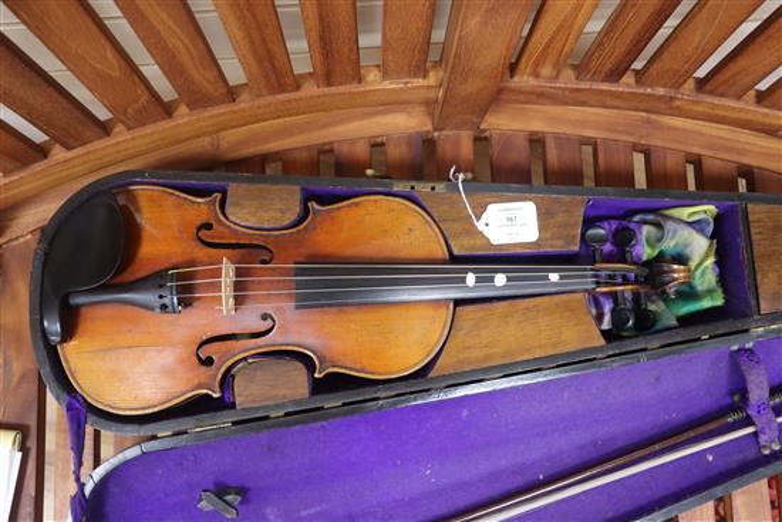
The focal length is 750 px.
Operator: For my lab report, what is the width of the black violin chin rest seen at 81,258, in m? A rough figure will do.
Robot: 0.06 m
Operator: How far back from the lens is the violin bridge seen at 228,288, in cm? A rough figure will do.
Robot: 67 cm
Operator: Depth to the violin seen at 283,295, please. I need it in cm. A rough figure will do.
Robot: 69 cm
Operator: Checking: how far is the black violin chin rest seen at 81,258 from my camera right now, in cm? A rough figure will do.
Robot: 67 cm
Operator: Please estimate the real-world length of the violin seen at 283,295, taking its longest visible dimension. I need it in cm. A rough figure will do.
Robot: 59 cm
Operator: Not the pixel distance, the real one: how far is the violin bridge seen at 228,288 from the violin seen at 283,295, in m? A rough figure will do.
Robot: 0.05 m
